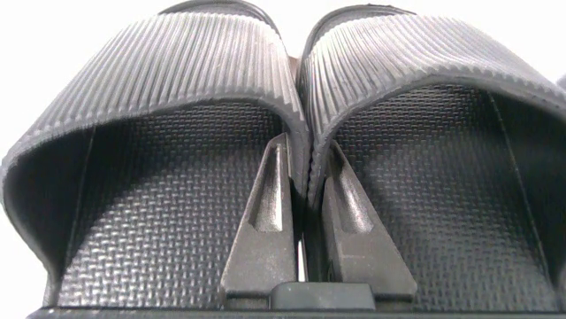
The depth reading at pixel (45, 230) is 13.7 cm.
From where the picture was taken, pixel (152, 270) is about 12.3 cm away.
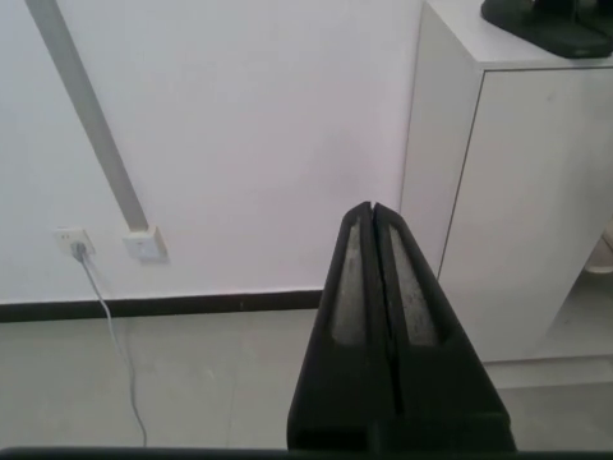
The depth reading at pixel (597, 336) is 84.7 cm.
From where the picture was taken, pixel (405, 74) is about 69.2 cm away.
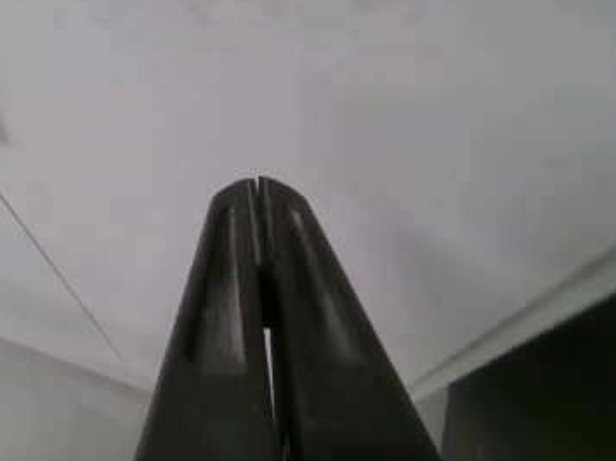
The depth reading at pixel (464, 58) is 19.7 cm.
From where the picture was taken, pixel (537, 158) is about 22.7 cm away.
